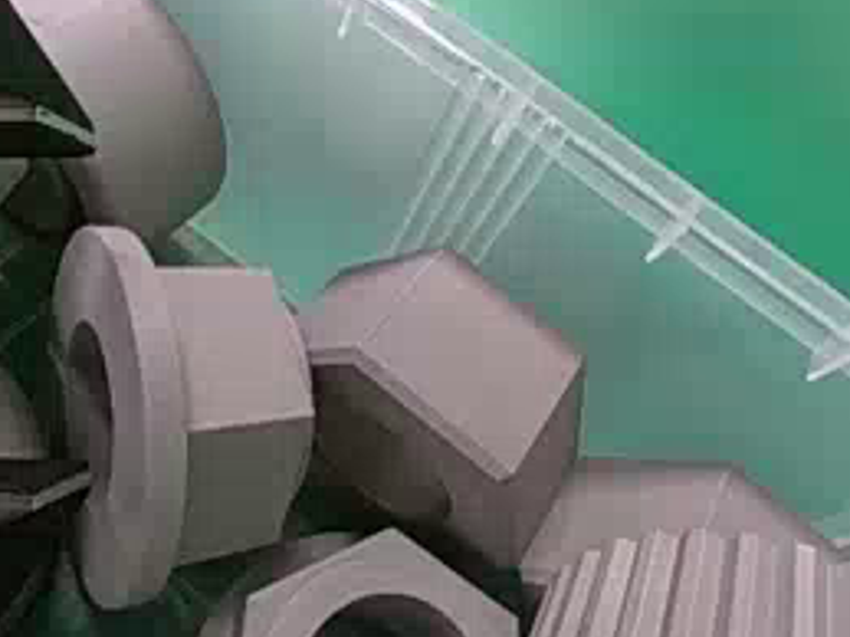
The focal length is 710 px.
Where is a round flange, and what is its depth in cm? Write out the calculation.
Pixel: (116, 336)
Endpoints: (109, 226), (140, 602)
Apparent span = √((140 − 109)² + (602 − 226)²) = 377 px
Physical span ≈ 9.3 cm
Depth = focal length × physical span ÷ apparent span = 710 × 9.3 ÷ 377 = 17.5 cm
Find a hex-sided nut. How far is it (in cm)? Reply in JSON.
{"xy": [444, 375], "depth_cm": 18.2}
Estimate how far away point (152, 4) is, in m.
0.206
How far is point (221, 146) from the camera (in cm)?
23.5
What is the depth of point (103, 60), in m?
0.197
